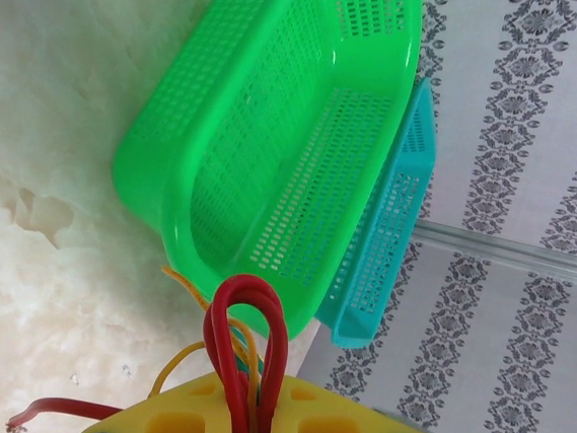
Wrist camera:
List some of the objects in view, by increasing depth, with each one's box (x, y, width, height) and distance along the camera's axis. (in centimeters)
green plastic basket: [114, 0, 308, 338], 40.8 cm
blue plastic basket: [316, 79, 120, 269], 68.8 cm

